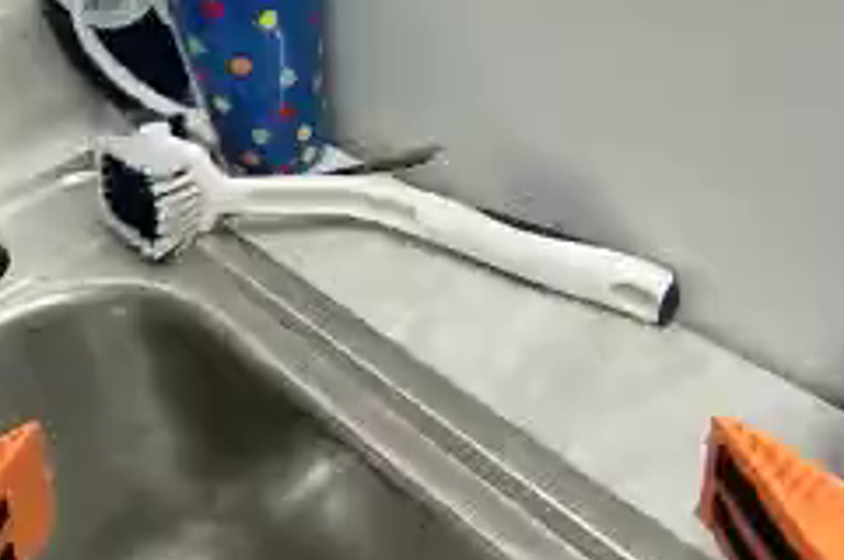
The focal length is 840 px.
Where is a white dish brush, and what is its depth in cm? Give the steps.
Position in the image: (169, 194)
Opposite edges: (98, 184), (633, 255)
Size in pixels = sqrt((633 - 98)^2 + (255 - 184)^2) = 540 px
True size ≈ 26.0 cm
Depth = focal length * true size / size in pixels = 840 * 26.0 / 540 = 40.4 cm
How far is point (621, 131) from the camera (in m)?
0.344
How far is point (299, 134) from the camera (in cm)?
45.5
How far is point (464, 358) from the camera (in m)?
0.358
